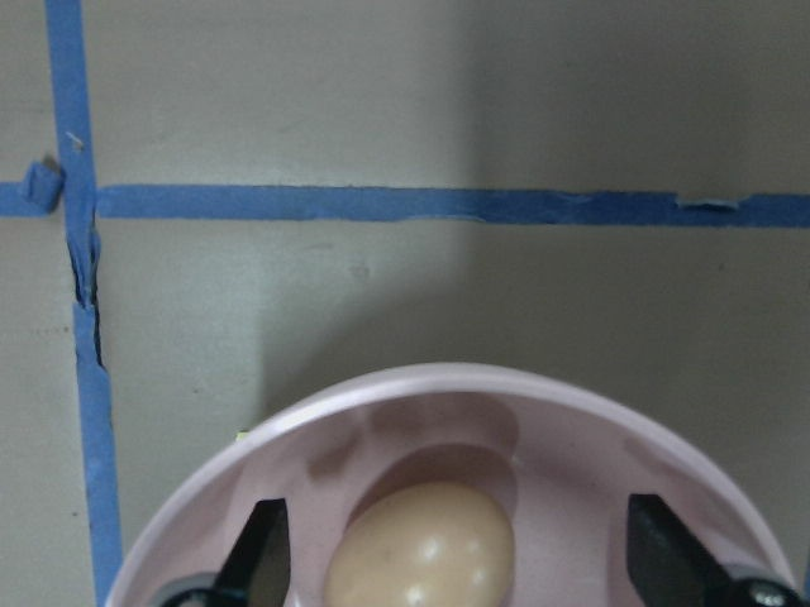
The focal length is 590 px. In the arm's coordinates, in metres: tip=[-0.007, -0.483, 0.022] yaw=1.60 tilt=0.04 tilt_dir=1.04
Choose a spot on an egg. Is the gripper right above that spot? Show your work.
Egg: at (424, 551)
Spot straight below the gripper: (454, 516)
Error right in the picture ≈ -0.009 m
Error up in the picture ≈ -0.003 m
Picture right, in the arm's axes = (cos(yaw), sin(yaw)) = (cos(1.60), sin(1.60)) = (-0.029, 1.000)
Picture up, in the arm's axes = (-sin(yaw), cos(yaw)) = (-1.000, -0.029)
Move = error right · picture right + error up · picture up = -0.009 · (-0.029, 1.000) + (-0.003) · (-1.000, -0.029) = (0.003, -0.009) m
Target = tip + move = (-0.007, -0.483) + (0.003, -0.009) = (-0.004, -0.492) m
Distance to move = √(0.003² + (-0.009)²) = 0.009 m
Lined up (within 0.02 m)? 0.009 < 0.02, so yes
